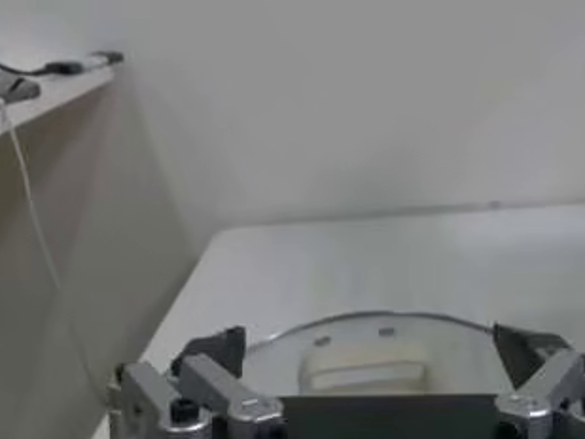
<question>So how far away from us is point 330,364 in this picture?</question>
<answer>Approximately 40.9 centimetres</answer>
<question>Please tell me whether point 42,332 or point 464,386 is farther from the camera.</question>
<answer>Point 42,332</answer>
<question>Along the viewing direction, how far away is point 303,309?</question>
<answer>Approximately 58.4 centimetres</answer>
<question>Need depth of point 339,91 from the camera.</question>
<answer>Approximately 70.2 centimetres</answer>
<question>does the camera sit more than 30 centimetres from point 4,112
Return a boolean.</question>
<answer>True</answer>
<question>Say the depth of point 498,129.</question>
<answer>Approximately 68.4 centimetres</answer>
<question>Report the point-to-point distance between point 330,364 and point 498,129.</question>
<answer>Approximately 39.5 centimetres</answer>
